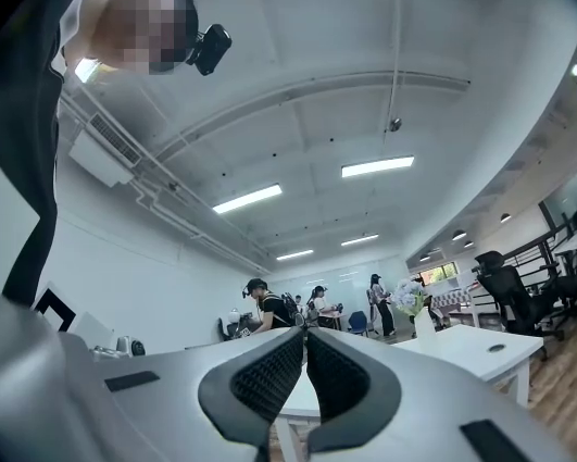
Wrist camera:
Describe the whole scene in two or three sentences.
A wide-angle view from low down shows a bright room with white walls, a white ceiling with exposed pipes, and long light fixtures. Several people wearing dark caps stand further back, and another person leans in at the top left with a device on their head. White tables, a bunch of pale flowers and a black office chair are on the right, and dark gripper fingers reach in from the bottom.
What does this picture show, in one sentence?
It shows a fisheye view past a gripper's dark textured fingers into a white workspace where several people in caps are standing near tables.
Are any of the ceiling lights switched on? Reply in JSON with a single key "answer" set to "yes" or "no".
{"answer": "yes"}
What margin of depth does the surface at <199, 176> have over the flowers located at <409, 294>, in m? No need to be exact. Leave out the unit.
2.7
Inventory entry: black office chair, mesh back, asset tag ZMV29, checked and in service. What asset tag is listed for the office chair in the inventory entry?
ZMV29
